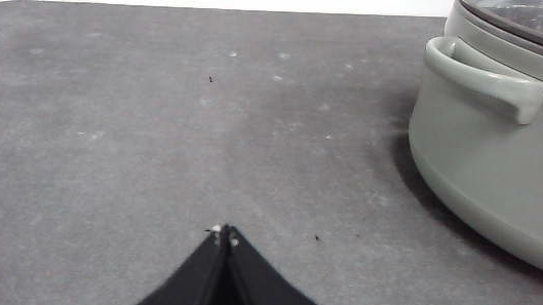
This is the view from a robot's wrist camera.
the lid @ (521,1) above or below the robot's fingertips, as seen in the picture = above
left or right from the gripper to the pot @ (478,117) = right
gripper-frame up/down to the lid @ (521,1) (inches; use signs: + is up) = 2.0
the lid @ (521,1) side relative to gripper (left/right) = right
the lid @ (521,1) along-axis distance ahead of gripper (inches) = 10.7
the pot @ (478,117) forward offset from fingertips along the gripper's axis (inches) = 6.0
